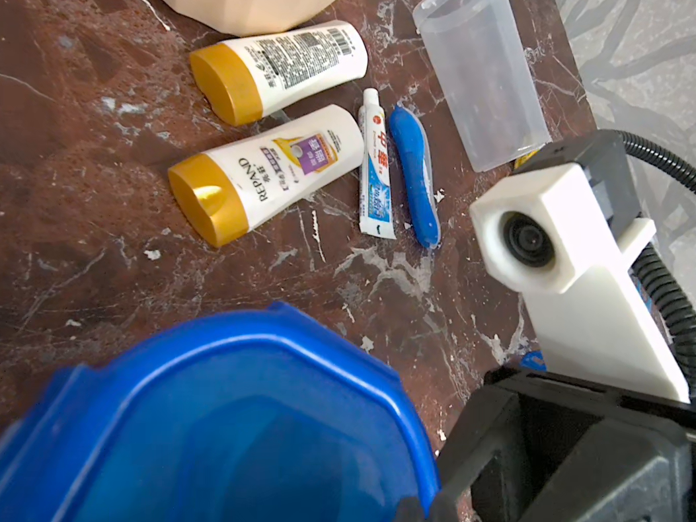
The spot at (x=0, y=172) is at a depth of 8.3 in.
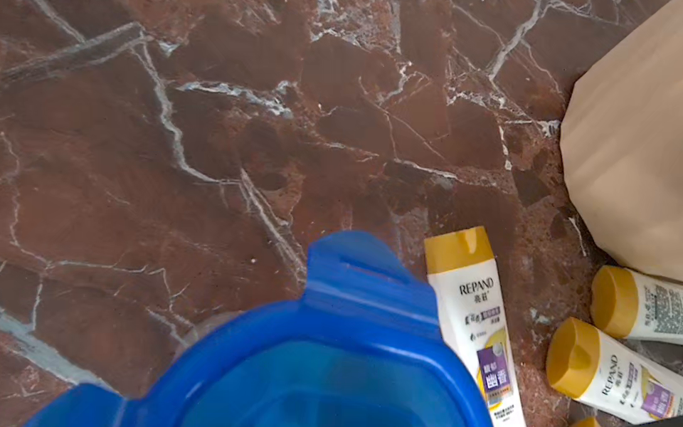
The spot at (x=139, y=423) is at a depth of 3.7 in.
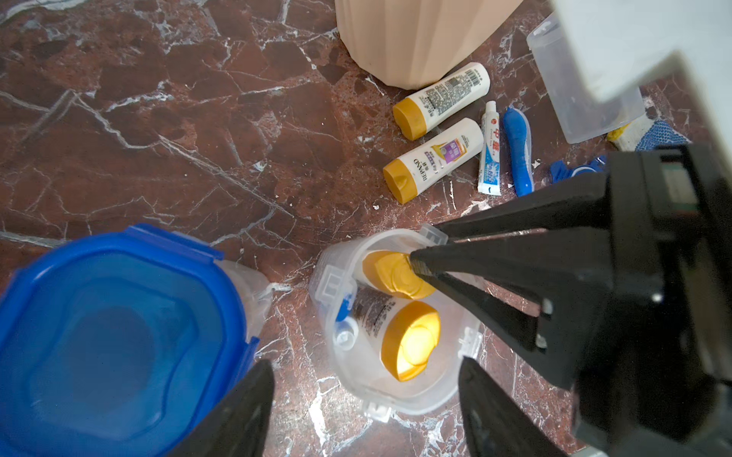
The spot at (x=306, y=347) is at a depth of 9.5 in.
